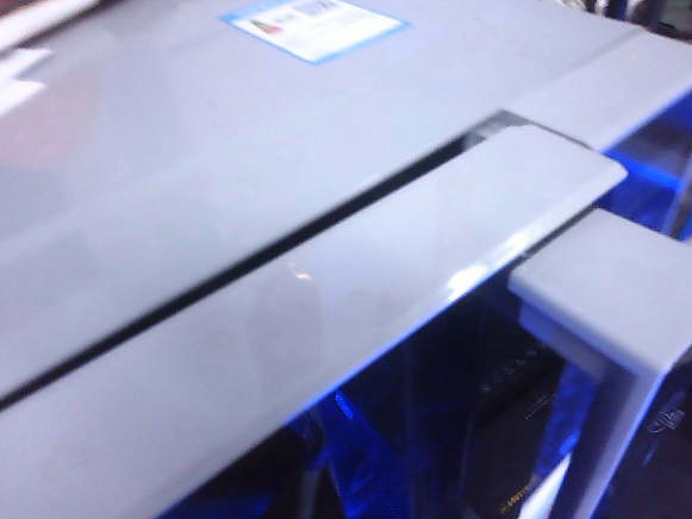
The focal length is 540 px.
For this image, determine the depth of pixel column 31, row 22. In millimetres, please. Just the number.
200
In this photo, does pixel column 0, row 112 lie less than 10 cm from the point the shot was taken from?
no
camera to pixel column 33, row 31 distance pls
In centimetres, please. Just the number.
20
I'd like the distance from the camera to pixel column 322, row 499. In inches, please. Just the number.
3
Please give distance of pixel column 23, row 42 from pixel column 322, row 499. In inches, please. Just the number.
8
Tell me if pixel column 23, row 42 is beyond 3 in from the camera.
yes
